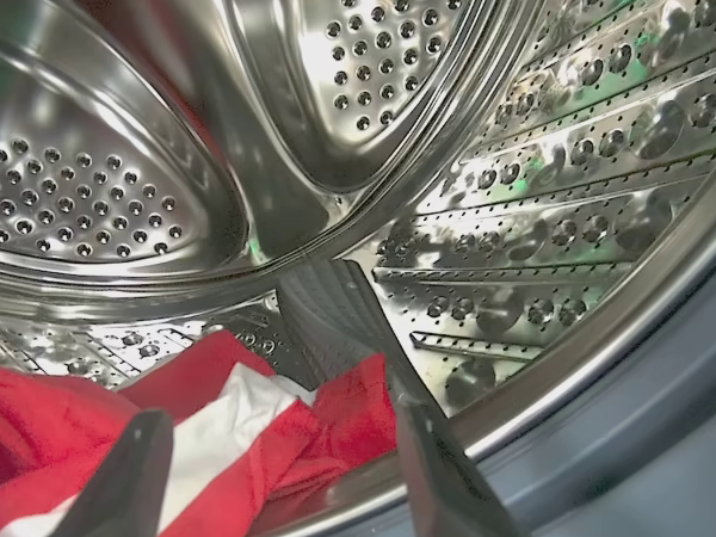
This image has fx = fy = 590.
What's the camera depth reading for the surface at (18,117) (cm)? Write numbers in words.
Thirty-six centimetres
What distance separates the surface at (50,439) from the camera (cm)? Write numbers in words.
Sixteen centimetres
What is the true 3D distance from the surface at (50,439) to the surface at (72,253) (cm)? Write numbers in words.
Twenty-eight centimetres
